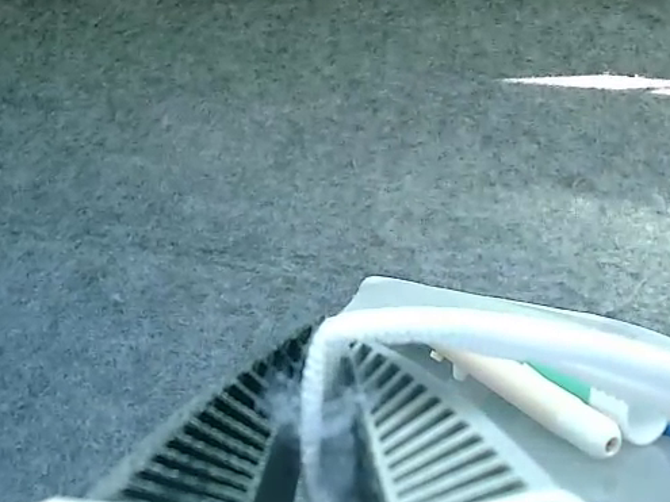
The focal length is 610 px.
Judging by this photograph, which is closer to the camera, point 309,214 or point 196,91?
point 309,214

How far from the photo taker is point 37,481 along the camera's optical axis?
291mm

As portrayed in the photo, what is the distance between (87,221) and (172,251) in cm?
5.3

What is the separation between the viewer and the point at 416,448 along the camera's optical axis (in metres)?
0.094

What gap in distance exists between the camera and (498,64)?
0.338 meters

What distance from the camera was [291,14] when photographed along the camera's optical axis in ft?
1.206

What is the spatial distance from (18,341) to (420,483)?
0.939 ft

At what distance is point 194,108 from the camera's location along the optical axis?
1.156 feet

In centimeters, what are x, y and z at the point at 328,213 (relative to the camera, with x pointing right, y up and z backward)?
(-0.4, 2.0, -31.9)

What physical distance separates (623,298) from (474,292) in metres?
0.069

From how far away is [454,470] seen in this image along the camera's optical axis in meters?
0.089

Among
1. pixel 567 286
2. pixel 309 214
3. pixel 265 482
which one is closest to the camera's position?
pixel 265 482

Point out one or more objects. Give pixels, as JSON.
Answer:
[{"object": "cream pen", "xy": [535, 405]}]

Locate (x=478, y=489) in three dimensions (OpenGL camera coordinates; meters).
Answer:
(0.020, -0.033, -0.085)

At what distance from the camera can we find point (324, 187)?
1.066 feet

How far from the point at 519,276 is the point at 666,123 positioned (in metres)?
0.116

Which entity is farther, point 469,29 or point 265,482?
point 469,29

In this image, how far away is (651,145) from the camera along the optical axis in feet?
1.020
